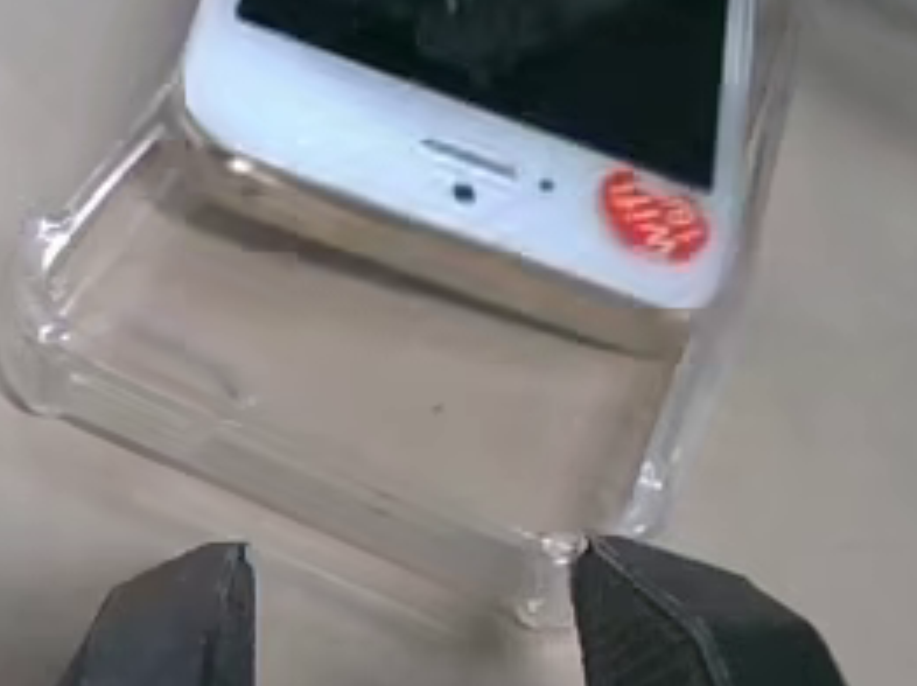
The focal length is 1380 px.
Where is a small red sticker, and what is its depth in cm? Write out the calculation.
Position in the image: (652, 218)
Opposite edges: (600, 194), (703, 246)
Span in pixels = sqrt((703 - 600)^2 + (246 - 194)^2) = 115 px
Real span ≈ 1.0 cm
Depth = focal length * real span / span in pixels = 1380 * 1.0 / 115 = 12.0 cm
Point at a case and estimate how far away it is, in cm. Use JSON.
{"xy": [208, 313], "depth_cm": 12.3}
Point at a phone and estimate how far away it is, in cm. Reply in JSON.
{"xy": [589, 166], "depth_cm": 12.5}
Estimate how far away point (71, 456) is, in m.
0.114
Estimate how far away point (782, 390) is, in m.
0.130
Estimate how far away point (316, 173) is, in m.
0.119
